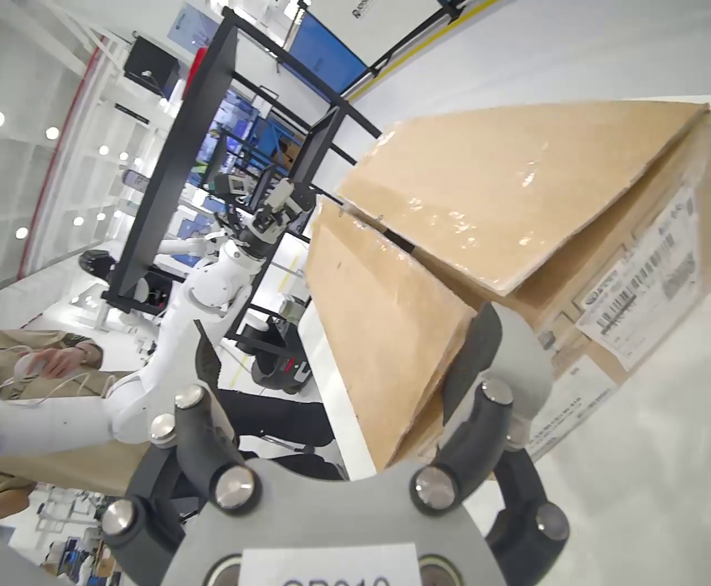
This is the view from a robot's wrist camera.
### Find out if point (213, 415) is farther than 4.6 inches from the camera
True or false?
False

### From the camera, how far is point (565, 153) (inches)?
Roughly 5.7 inches

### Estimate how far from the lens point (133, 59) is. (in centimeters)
Roughly 263.2 centimeters

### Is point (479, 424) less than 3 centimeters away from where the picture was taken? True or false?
False

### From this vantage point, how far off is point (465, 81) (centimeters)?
Roughly 172.8 centimeters

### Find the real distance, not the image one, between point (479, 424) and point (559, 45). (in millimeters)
Roughly 1922 millimeters

